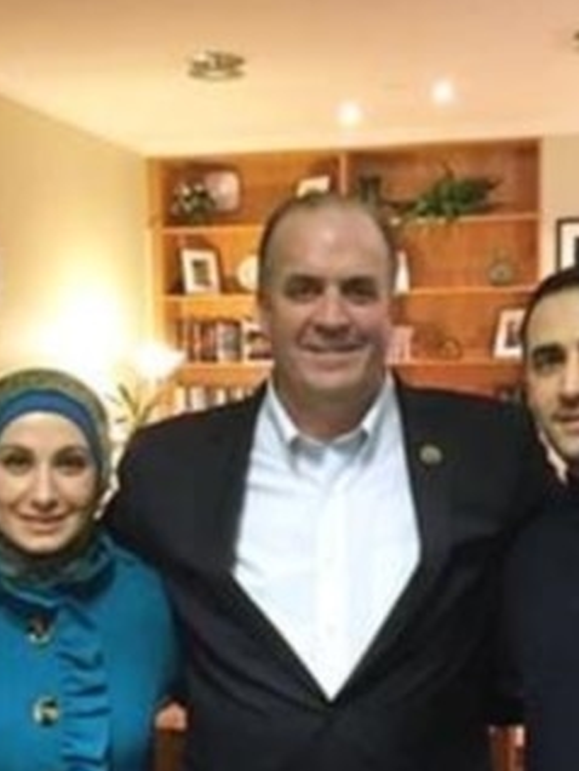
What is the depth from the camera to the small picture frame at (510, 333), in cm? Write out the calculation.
Opposite edges: (511, 307), (506, 359)
Actual size parallel to the image plane ~ 24.1 cm
Apparent size = sqrt((511 - 506)**2 + (359 - 307)**2) = 52 px
Focal length ~ 1330 px
Depth = focal length * actual size / apparent size = 1330 * 24.1 / 52 = 616.4 cm
